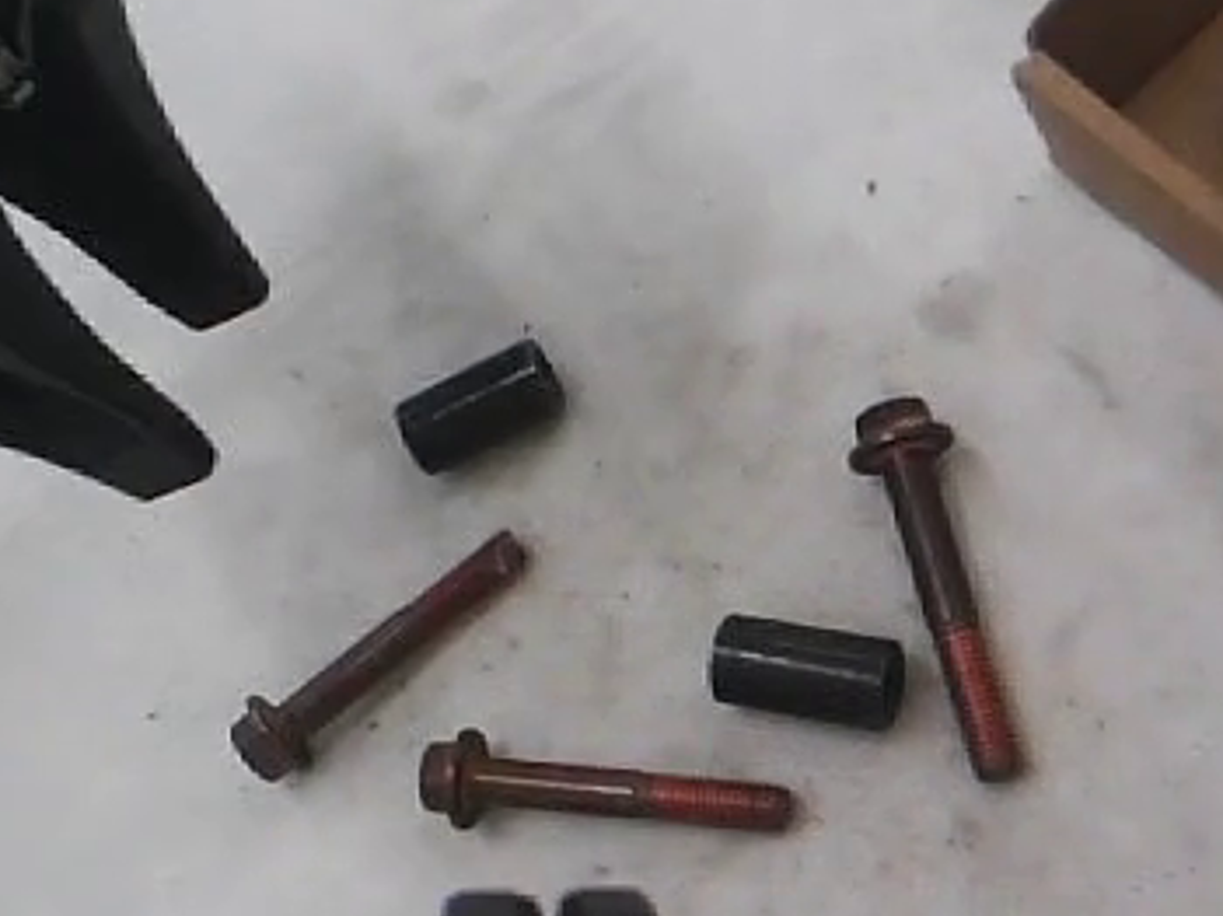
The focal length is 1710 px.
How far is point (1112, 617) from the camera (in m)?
0.314
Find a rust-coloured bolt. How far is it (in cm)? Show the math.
Position in the image: (899, 438)
Edges: (890, 399), (968, 755)
Size in pixels = sqrt((968 - 890)**2 + (755 - 399)**2) = 364 px
True size ~ 6.8 cm
Distance from the camera = focal length * true size / size in pixels = 1710 * 6.8 / 364 = 31.9 cm
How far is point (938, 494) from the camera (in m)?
0.325
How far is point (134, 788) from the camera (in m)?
0.383
